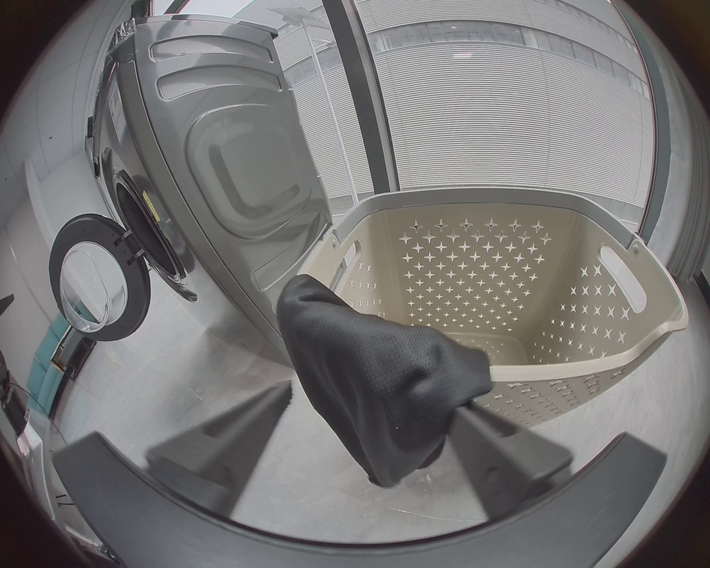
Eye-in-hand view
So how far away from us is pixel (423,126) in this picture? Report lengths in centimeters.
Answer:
Approximately 59.9 cm.
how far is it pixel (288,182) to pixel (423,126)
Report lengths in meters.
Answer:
About 0.603 m, straight-line.
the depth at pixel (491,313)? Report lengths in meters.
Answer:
Depth: 0.352 m.
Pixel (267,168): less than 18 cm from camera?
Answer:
No.
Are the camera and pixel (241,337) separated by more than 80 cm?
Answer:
No.
